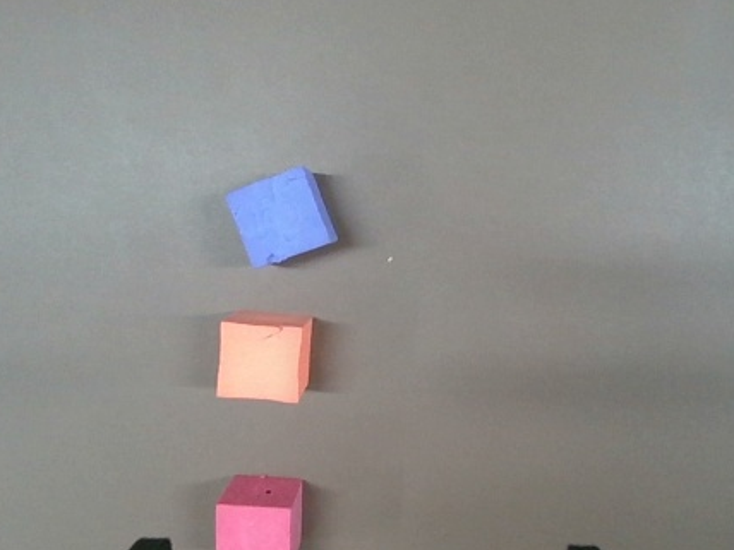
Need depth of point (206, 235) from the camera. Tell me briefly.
About 558 mm from the camera.
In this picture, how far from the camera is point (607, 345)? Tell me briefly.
Looks like 549 mm.
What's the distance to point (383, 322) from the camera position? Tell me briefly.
557 mm or so.
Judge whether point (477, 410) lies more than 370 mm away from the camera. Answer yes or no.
yes
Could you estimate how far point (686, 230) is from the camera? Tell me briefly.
It's about 537 mm away.
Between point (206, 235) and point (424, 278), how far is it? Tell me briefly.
Looks like 182 mm.
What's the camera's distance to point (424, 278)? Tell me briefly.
Roughly 552 mm from the viewpoint.
